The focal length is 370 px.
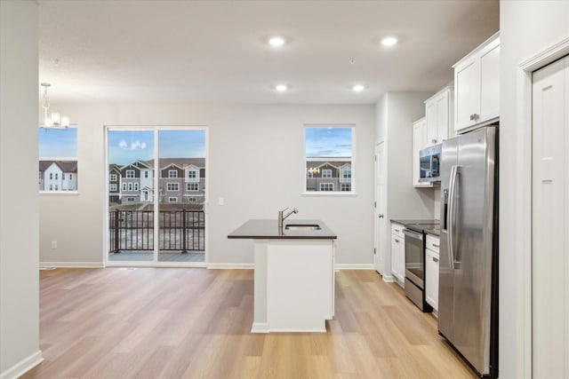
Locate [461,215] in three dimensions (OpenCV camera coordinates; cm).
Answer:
(134, 19, 281)

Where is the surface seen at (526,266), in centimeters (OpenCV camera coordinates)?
(142, 45, 218)

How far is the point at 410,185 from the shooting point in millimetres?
5387

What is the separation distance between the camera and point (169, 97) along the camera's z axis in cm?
579

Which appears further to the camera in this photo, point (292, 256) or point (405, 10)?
point (292, 256)

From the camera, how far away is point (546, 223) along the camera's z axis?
2066mm

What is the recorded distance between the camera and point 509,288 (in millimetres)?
2307

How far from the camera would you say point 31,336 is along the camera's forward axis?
2.74m

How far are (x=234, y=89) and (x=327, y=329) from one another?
3470 mm

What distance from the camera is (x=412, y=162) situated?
5.38 metres

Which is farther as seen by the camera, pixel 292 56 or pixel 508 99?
pixel 292 56

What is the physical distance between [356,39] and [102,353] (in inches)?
138

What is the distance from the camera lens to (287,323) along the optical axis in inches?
136

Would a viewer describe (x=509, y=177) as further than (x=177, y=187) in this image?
No

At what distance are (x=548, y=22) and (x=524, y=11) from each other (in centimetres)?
27

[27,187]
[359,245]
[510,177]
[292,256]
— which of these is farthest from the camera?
[359,245]

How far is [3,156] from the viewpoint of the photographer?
2.48 metres

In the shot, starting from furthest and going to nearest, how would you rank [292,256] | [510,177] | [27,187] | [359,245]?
[359,245]
[292,256]
[27,187]
[510,177]

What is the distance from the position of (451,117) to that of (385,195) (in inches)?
67.7

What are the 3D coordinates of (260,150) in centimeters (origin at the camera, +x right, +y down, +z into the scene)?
(-41, -66, 624)

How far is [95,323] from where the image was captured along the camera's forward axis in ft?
12.0

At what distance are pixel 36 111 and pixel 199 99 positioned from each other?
3341 millimetres

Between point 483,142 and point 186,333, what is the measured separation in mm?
2925
